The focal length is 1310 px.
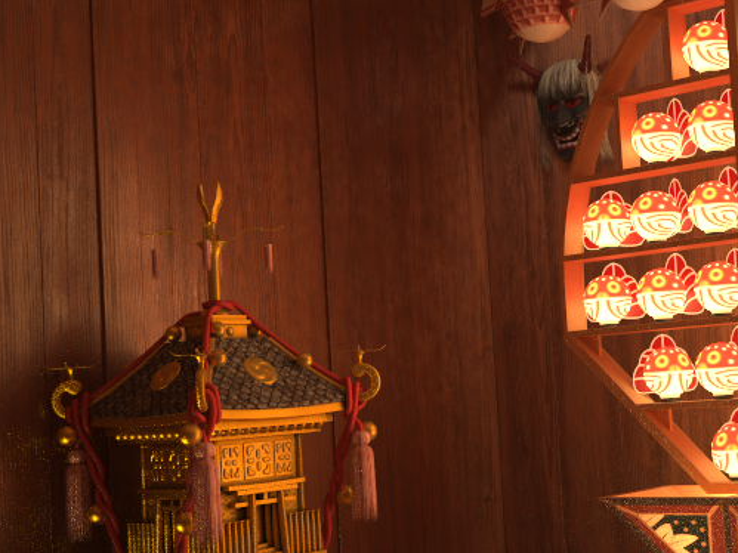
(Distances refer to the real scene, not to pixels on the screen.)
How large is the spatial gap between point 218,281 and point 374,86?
1238 mm

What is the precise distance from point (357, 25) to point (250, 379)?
5.17ft

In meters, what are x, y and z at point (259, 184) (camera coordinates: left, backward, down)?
(0.32, -4.02, -0.28)

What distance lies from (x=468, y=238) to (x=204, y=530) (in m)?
1.95

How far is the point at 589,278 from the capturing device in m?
4.44

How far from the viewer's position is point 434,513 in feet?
14.5

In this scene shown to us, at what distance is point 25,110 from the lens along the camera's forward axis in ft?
11.5

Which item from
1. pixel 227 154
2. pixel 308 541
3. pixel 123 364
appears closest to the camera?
pixel 308 541

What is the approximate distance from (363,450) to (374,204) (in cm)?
119

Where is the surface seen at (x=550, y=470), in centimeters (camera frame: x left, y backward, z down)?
(-63, -454, 68)

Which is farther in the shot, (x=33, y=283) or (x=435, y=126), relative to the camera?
(x=435, y=126)

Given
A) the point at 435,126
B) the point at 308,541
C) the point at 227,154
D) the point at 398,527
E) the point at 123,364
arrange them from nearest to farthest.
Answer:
the point at 308,541, the point at 123,364, the point at 227,154, the point at 398,527, the point at 435,126

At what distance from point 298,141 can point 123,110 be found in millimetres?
638

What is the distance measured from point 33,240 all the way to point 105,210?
0.23 m

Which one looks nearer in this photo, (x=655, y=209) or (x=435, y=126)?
(x=655, y=209)

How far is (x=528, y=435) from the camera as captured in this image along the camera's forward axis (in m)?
4.61

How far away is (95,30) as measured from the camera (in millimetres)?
3657

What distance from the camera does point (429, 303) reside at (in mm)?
4510

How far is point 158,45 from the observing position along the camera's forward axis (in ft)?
12.5

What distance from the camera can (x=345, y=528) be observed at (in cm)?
411

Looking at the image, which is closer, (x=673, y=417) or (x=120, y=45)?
(x=120, y=45)

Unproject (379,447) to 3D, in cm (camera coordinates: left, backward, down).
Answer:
(-4, -427, 55)

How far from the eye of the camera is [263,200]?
403 centimetres
